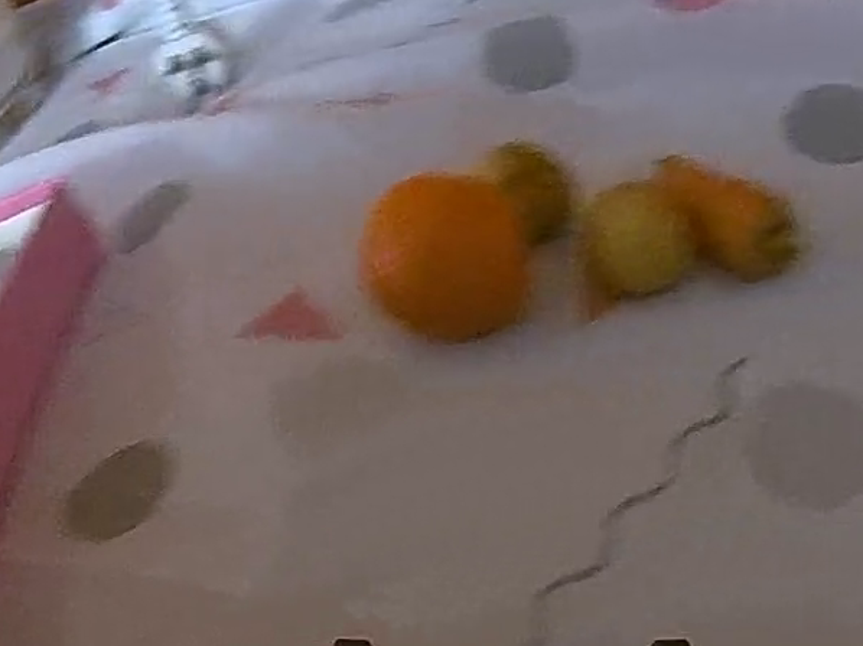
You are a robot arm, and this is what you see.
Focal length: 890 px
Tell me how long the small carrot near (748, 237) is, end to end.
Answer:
Around 36 millimeters
